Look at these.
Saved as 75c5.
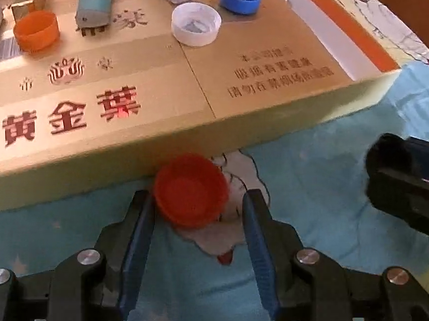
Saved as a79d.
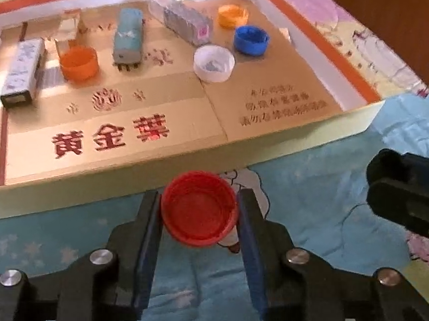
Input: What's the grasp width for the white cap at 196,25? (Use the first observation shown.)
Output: 1.2 inches
